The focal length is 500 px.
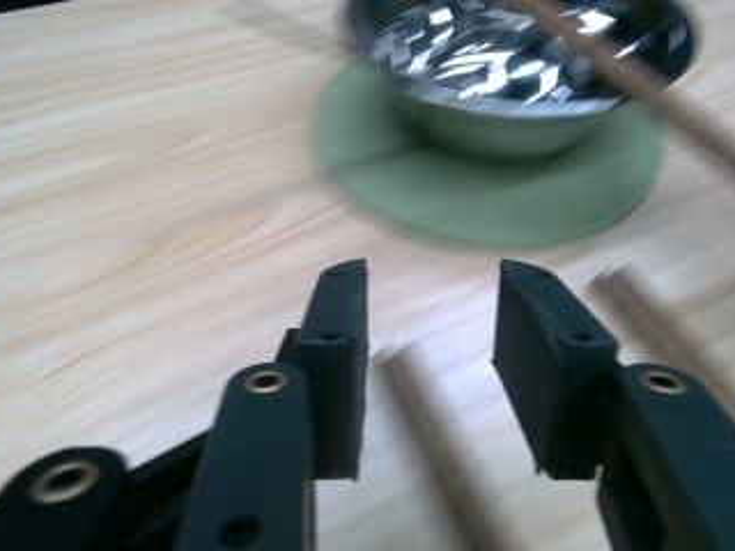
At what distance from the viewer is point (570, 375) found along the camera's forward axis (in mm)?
69

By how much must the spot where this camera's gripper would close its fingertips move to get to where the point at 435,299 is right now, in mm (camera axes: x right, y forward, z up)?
(11, 64, -1)

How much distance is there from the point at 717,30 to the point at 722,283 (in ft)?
0.647

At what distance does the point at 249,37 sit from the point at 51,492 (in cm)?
29.7

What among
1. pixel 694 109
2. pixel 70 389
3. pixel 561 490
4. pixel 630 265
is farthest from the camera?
pixel 694 109

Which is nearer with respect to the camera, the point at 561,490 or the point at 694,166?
the point at 561,490

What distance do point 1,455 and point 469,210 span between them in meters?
0.176

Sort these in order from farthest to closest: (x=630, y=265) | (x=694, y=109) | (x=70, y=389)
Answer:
1. (x=694, y=109)
2. (x=630, y=265)
3. (x=70, y=389)

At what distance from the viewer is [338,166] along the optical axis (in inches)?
8.50

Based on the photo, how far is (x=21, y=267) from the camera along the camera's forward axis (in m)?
0.195

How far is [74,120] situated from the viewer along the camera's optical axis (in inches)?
9.91

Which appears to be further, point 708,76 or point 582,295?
point 708,76

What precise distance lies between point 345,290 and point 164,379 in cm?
10.2

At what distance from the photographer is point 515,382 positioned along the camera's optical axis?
8.8 centimetres

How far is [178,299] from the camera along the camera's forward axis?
7.18 inches

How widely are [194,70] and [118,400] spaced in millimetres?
193

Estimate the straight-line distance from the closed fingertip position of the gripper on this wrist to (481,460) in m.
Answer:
0.058

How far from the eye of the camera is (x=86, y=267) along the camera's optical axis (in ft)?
0.634

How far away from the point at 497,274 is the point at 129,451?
5.28 inches

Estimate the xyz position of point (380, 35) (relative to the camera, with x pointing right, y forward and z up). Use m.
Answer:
(0.006, 0.217, 0.105)

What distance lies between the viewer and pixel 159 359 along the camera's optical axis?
0.551 feet

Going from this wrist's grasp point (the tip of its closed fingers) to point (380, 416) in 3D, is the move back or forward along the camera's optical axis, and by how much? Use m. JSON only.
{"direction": "forward", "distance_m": 0.037}

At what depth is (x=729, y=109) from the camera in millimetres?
238

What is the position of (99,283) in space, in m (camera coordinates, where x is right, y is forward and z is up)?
(-0.099, 0.188, -0.003)

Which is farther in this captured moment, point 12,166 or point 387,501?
point 12,166

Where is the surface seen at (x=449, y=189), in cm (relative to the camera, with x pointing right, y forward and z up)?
(3.4, 20.5, 3.5)

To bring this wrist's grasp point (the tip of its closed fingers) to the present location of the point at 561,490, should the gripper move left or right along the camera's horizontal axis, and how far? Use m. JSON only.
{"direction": "right", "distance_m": 0.041}
